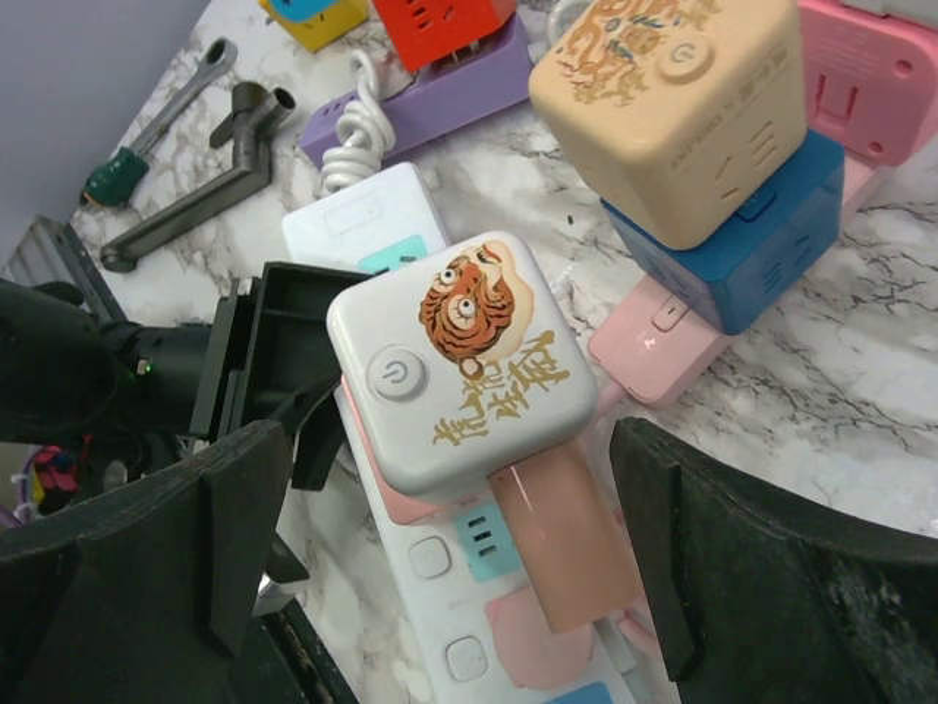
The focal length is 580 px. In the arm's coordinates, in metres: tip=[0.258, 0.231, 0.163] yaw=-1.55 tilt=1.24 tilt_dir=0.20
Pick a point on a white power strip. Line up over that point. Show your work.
White power strip: at (474, 612)
Where the gripper would land: (449, 431)
Error right in the image ≈ -0.042 m, ignoring height (the point only appears right of the landing spot because of the viewpoint)
Error up in the image ≈ -0.053 m
Image right, in the arm's axes = (cos(yaw), sin(yaw)) = (cos(-1.55), sin(-1.55)) = (0.021, -1.000)
Image up, in the arm's axes = (-sin(yaw), cos(yaw)) = (1.000, 0.021)
Move = error right * image right + error up * image up = -0.042 * (0.021, -1.000) + (-0.053) * (1.000, 0.021) = (-0.054, 0.041) m
Goal = tip + move = (0.258, 0.231) + (-0.054, 0.041) = (0.204, 0.272) m
Length of the move = sqrt((-0.054)^2 + 0.041^2) = 0.068 m
Lined up before moving (within 0.02 m)? 0.068 >= 0.02, so no
